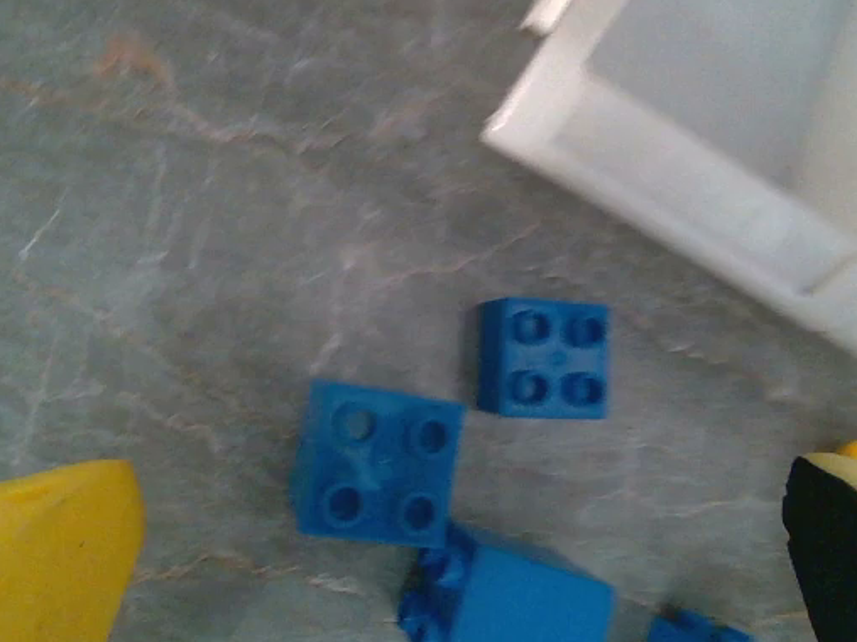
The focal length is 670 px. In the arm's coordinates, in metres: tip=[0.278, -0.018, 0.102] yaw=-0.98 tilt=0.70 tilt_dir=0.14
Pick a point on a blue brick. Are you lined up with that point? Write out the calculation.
Blue brick: pixel (374, 472)
Spot straight below the gripper: (376, 446)
Error right in the image ≈ -0.001 m
Error up in the image ≈ -0.005 m
Image right, in the arm's axes = (cos(yaw), sin(yaw)) = (cos(-0.98), sin(-0.98)) = (0.557, -0.830)
Image up, in the arm's axes = (-sin(yaw), cos(yaw)) = (0.830, 0.557)
Move = error right × image right + error up × image up = -0.001 × (0.557, -0.830) + (-0.005) × (0.830, 0.557) = (-0.005, -0.002) m
Target = tip + move = (0.278, -0.018) + (-0.005, -0.002) = (0.273, -0.020) m
Distance to move = √((-0.005)² + (-0.002)²) = 0.005 m
Lined up (within 0.02 m)? 0.005 < 0.02, so yes
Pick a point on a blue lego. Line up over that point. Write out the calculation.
Blue lego: pixel (543, 345)
Spot straight below the gripper: (376, 446)
Error right in the image ≈ 0.049 m
Error up in the image ≈ 0.021 m
Image right, in the arm's axes = (cos(yaw), sin(yaw)) = (cos(-0.98), sin(-0.98)) = (0.557, -0.830)
Image up, in the arm's axes = (-sin(yaw), cos(yaw)) = (0.830, 0.557)
Move = error right × image right + error up × image up = 0.049 × (0.557, -0.830) + 0.021 × (0.830, 0.557) = (0.045, -0.029) m
Target = tip + move = (0.278, -0.018) + (0.045, -0.029) = (0.323, -0.047) m
Distance to move = √(0.045² + (-0.029)²) = 0.054 m
Already lined up (within 0.02 m)? 0.054 ≥ 0.02, so no
